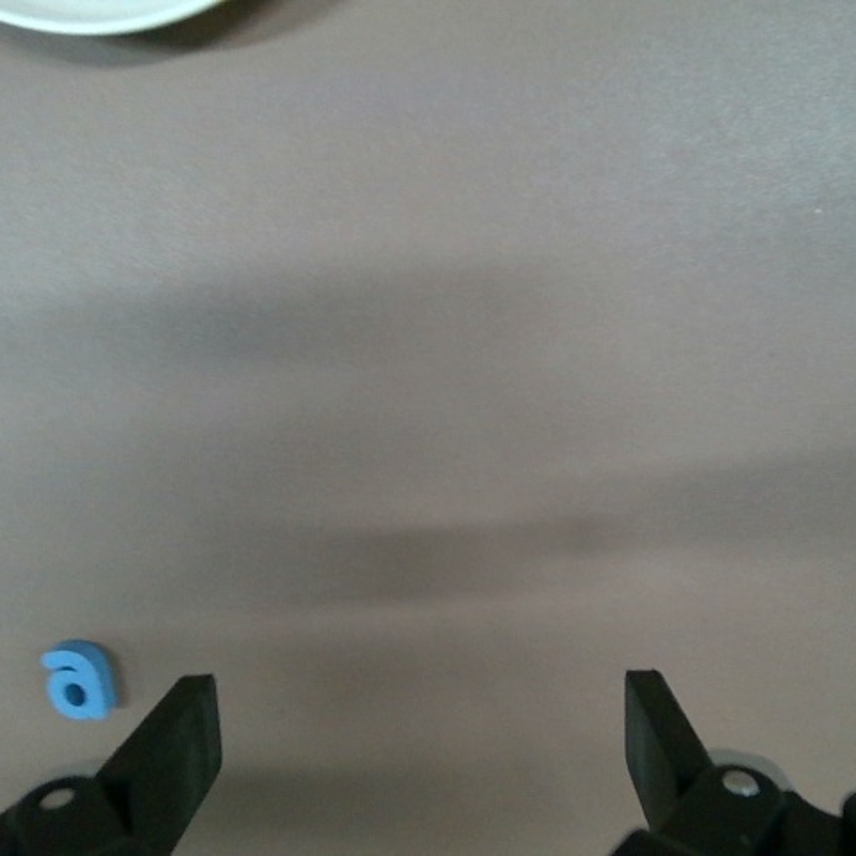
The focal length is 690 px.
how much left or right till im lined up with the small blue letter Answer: 0.153m to the left
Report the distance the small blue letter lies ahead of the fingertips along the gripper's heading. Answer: 0.123m
